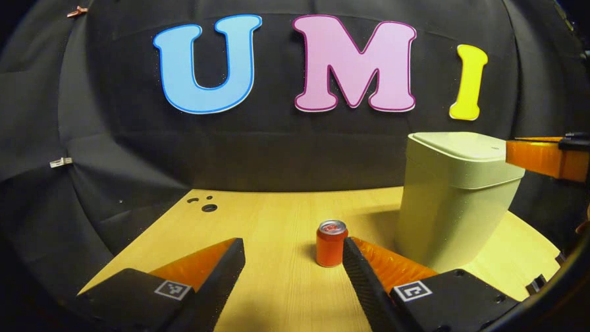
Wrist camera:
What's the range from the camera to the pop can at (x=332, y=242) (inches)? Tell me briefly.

Approximately 14.7 inches.

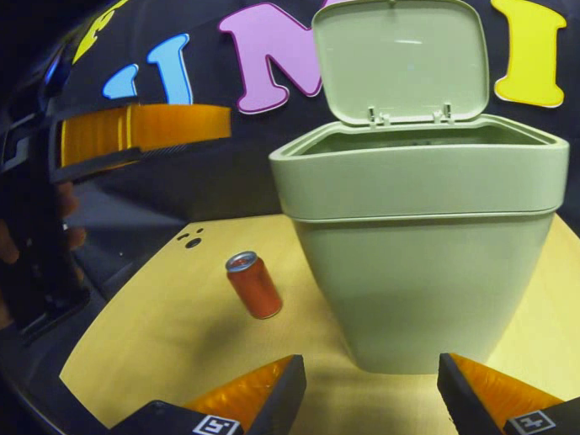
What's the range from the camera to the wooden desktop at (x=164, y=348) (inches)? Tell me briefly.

Approximately 17.1 inches.

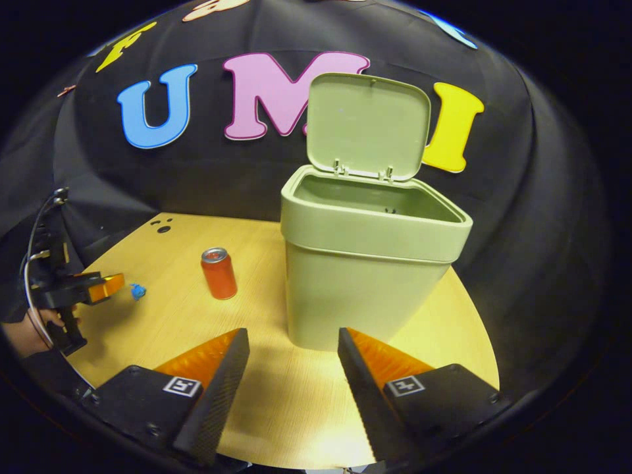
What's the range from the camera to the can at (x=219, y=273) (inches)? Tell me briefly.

Approximately 14.6 inches.

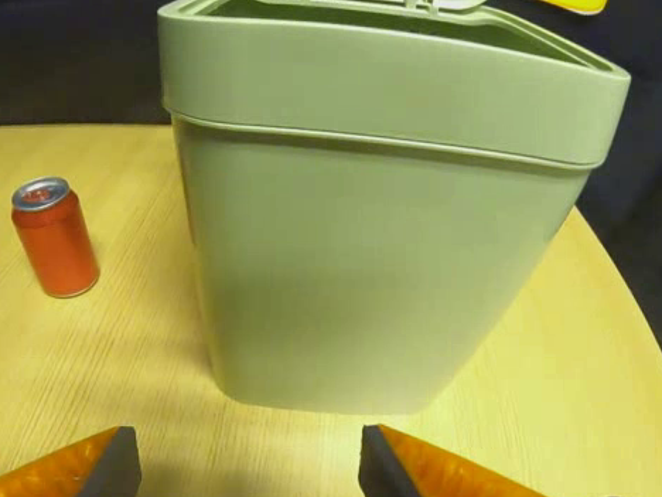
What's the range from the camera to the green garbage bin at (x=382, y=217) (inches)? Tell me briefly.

Approximately 7.2 inches.

